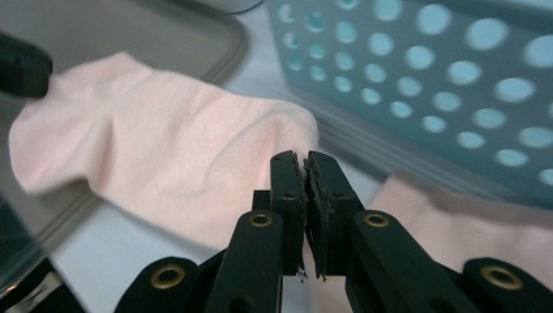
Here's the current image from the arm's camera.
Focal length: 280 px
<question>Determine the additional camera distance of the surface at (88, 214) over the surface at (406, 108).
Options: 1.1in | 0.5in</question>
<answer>1.1in</answer>
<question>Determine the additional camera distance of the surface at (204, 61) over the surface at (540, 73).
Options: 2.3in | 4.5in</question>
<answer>4.5in</answer>
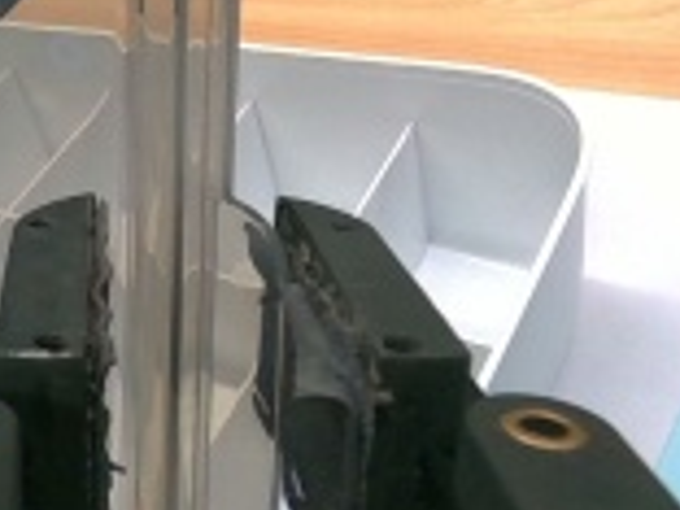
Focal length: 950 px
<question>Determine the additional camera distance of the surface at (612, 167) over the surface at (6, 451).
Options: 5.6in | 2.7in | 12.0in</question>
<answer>12.0in</answer>
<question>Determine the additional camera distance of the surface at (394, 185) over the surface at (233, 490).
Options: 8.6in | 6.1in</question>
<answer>8.6in</answer>
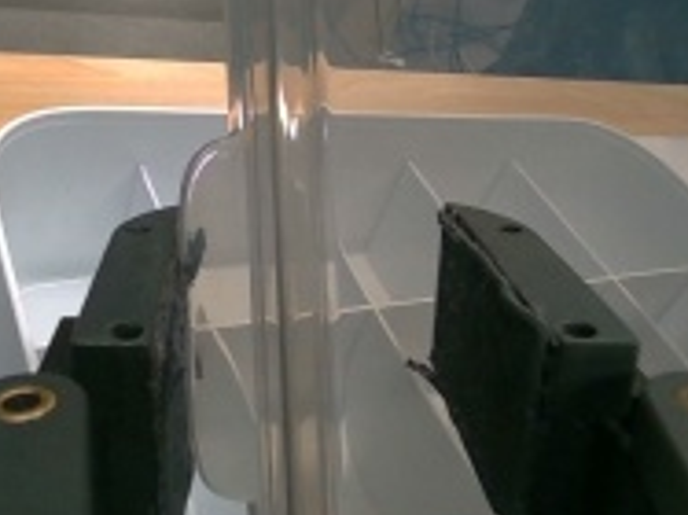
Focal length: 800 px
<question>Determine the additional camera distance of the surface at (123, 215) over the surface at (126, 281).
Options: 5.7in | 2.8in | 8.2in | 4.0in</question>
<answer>8.2in</answer>
